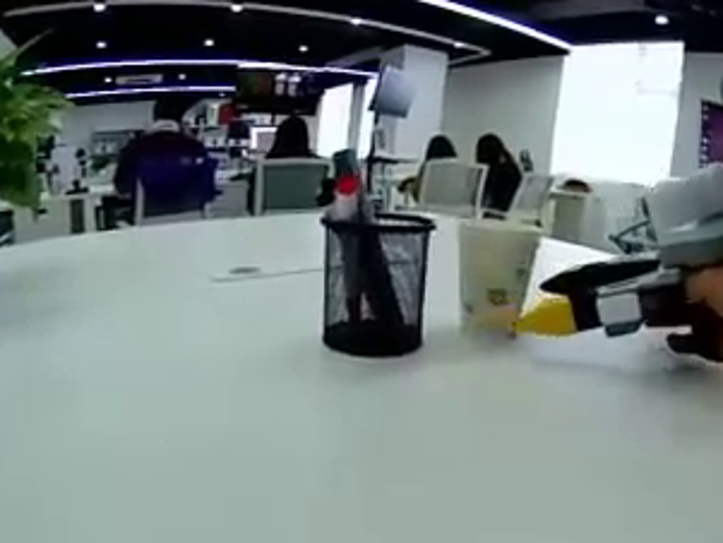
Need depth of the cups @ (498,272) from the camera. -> 40.8 cm
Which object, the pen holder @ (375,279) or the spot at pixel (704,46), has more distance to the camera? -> The spot at pixel (704,46)
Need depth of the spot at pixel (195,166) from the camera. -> 258.4 cm
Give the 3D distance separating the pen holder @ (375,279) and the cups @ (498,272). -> 10.8 cm
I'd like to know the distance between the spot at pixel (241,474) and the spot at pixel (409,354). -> 19.0 cm
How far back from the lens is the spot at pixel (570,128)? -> 535.9 cm
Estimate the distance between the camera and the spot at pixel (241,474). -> 23.1 cm
